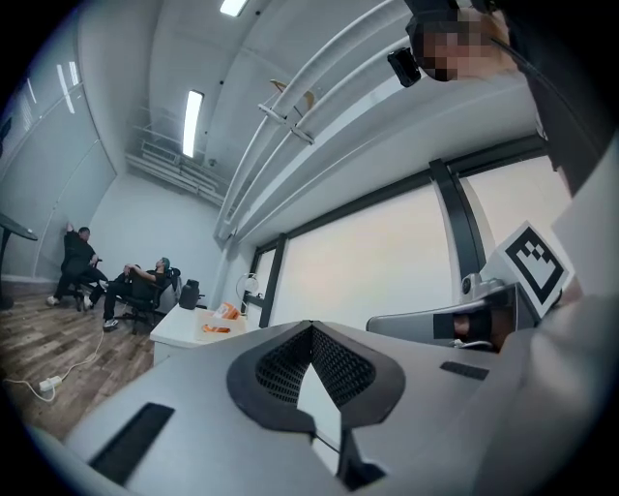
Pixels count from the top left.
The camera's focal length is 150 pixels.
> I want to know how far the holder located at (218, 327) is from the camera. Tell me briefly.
Looking through the camera, the holder located at (218, 327) is about 513 mm away.
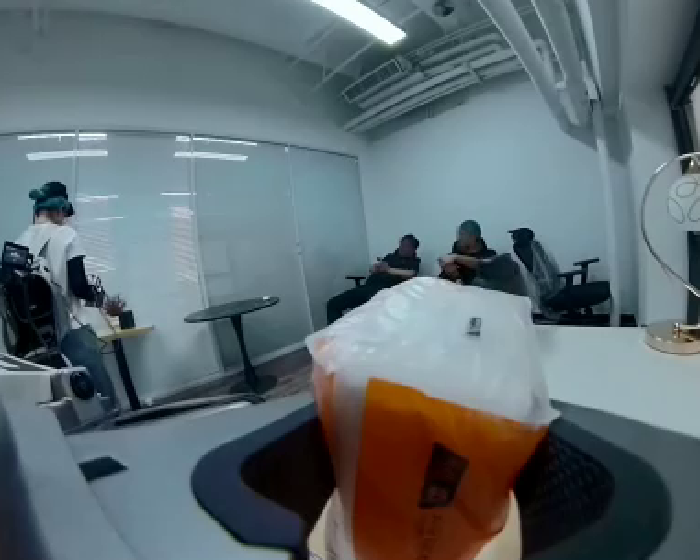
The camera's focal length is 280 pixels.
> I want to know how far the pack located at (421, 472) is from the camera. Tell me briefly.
Looking through the camera, the pack located at (421, 472) is about 73 mm away.
